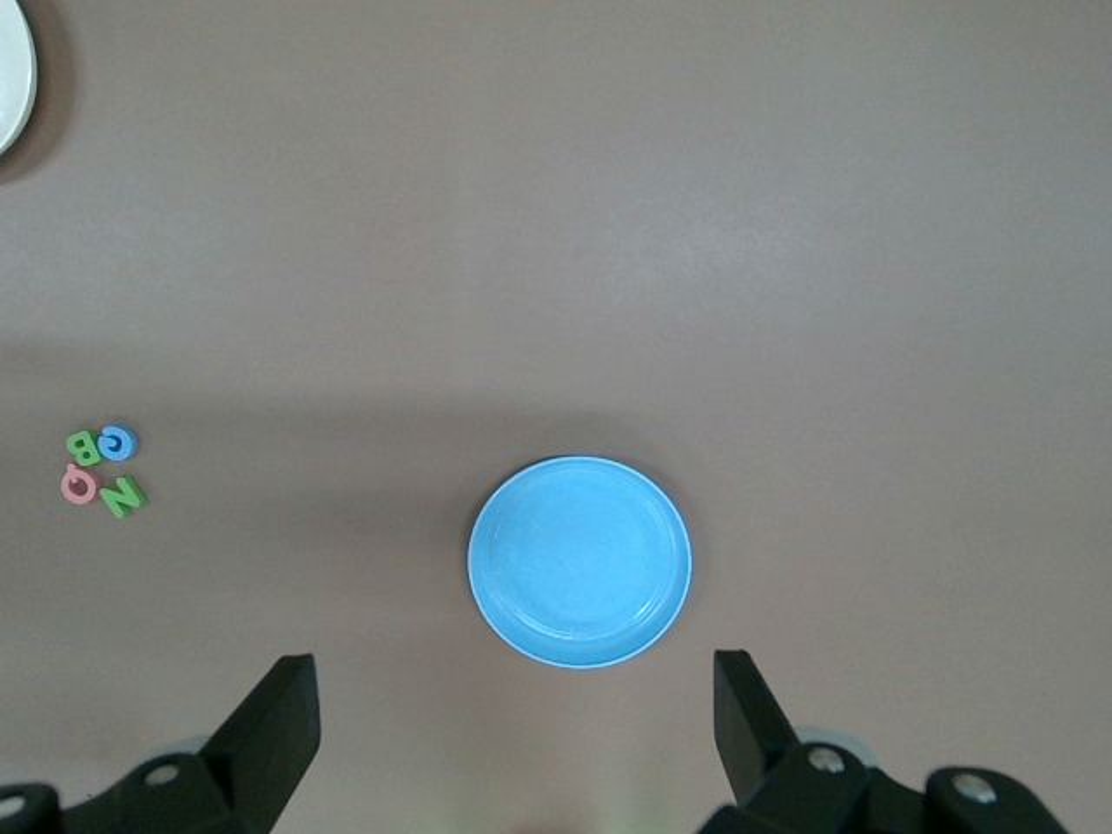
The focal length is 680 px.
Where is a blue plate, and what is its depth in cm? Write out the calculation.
Location: (581, 546)
Opposite edges: (469, 562), (690, 562)
Apparent size = 690 − 469 = 221 px
Physical size ≈ 19.6 cm
Depth = focal length × physical size ÷ apparent size = 680 × 19.6 ÷ 221 = 60.3 cm
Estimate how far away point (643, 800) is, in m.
0.656
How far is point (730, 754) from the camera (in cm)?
13.0
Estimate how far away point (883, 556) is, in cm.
60.7
